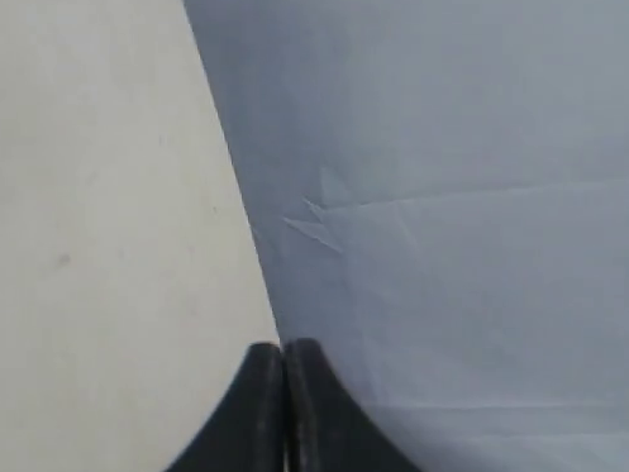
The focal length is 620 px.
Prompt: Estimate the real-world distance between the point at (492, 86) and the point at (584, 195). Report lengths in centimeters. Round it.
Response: 11

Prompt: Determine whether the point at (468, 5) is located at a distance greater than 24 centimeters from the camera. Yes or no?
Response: Yes.

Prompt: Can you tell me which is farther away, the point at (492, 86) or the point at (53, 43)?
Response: point at (492, 86)

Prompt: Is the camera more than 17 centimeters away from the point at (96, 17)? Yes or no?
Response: Yes.

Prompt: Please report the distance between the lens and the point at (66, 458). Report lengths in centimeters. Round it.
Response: 34

